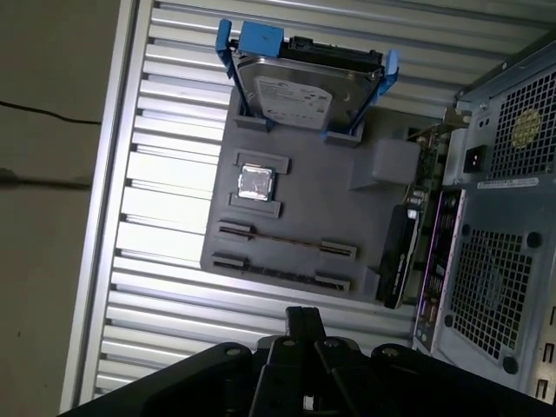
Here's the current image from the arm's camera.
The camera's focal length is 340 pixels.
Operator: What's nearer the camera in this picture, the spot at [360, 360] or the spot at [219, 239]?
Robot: spot at [360, 360]
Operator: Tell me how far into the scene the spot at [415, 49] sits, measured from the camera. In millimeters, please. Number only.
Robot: 368
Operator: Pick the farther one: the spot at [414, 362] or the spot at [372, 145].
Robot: spot at [372, 145]
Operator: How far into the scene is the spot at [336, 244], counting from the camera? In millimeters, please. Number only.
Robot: 347
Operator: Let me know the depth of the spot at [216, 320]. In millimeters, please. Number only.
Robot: 380
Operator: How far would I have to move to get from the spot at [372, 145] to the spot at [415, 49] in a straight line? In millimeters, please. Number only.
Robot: 115
